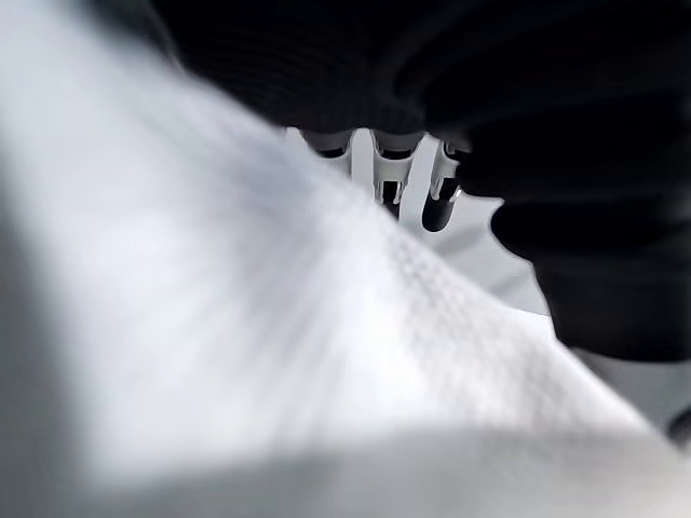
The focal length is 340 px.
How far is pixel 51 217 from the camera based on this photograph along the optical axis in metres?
0.057

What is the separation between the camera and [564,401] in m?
0.068

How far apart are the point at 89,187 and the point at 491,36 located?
0.227ft

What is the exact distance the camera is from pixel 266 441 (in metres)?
0.057

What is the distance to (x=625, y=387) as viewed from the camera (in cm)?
7.8

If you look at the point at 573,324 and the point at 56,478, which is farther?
the point at 573,324

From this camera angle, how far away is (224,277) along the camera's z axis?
64 millimetres

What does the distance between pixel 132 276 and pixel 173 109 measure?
0.033m

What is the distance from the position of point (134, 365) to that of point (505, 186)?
0.075 meters

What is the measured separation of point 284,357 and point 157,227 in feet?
0.109

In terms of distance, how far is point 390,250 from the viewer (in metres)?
0.078

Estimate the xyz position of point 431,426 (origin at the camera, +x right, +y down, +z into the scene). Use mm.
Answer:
(16, 30, 68)

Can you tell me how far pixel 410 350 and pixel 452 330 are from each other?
0.012m

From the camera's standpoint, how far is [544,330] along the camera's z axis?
8.3 cm

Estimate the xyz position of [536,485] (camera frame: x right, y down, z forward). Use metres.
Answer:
(0.034, 0.038, 0.063)

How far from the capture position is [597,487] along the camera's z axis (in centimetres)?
6.1

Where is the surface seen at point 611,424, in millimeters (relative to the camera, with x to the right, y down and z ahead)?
(49, 28, 64)

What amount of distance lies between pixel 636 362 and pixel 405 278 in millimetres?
54

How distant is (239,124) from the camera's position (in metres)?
0.071

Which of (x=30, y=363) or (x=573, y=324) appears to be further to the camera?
(x=573, y=324)
